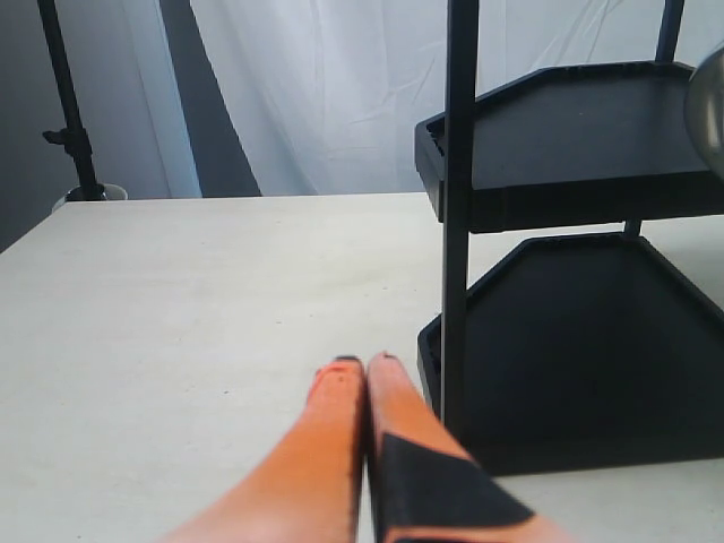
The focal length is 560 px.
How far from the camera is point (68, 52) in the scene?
0.93m

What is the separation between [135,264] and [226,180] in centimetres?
44.0

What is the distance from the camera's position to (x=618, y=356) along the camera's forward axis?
40.2 cm

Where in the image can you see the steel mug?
(712, 108)

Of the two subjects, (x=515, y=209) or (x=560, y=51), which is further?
(x=560, y=51)

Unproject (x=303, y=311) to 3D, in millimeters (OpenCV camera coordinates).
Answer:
(-51, 59, 504)

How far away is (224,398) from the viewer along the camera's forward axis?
410 millimetres

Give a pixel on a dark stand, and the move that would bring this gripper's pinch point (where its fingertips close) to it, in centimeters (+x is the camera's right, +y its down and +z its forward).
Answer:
(68, 113), offset (-40.1, -21.4, 65.1)

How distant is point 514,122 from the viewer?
0.36m

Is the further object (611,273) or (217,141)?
(217,141)

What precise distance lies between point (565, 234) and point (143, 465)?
0.43m

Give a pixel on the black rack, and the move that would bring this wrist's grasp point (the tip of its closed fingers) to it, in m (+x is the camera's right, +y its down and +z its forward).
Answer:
(566, 375), offset (0.141, 0.057, 0.269)

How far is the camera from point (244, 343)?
46.5 centimetres

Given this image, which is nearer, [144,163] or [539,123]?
[539,123]

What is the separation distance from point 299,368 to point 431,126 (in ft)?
0.69

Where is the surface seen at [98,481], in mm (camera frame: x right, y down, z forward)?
(-162, 146, 350)

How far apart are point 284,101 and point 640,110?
22.53 inches

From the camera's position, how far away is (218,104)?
0.94 metres

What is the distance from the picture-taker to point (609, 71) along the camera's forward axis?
0.45 meters

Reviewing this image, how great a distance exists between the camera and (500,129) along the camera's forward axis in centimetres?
35.4
